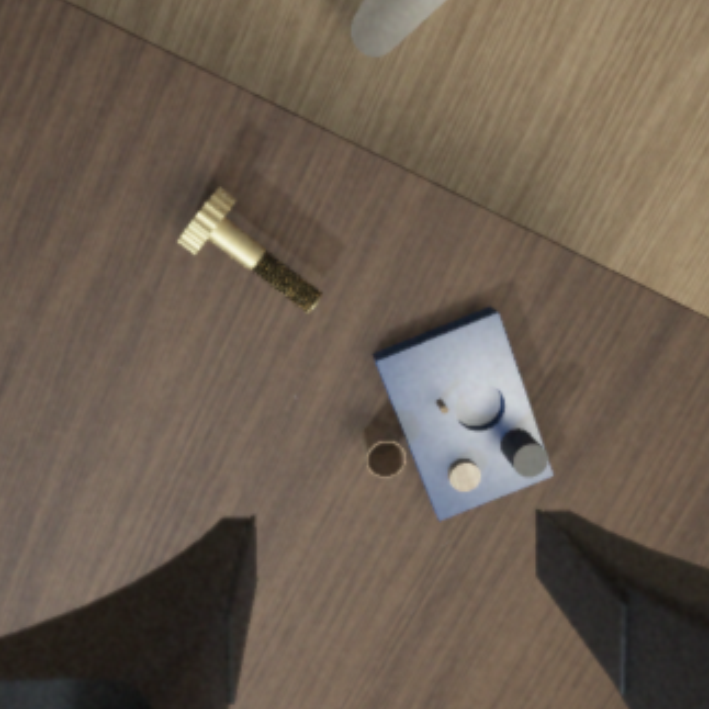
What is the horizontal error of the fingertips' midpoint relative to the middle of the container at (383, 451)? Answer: 16.4 cm
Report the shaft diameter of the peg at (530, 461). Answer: 2.7 cm
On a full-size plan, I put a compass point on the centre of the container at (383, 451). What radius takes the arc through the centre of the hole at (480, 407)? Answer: 8.2 cm
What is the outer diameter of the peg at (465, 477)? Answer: 2.4 cm
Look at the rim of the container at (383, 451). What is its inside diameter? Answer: 2.8 cm
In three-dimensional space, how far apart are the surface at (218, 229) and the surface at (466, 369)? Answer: 21.2 cm
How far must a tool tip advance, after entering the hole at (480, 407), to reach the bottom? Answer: 1.0 cm
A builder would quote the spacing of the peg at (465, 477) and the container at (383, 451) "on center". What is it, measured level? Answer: 6.8 cm
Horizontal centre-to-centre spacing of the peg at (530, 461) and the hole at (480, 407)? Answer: 4.4 cm
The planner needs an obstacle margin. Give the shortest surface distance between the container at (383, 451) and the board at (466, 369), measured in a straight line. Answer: 0.5 cm
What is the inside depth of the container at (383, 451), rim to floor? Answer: 3.5 cm
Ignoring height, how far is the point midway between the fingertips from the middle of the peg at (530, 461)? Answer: 22.5 cm
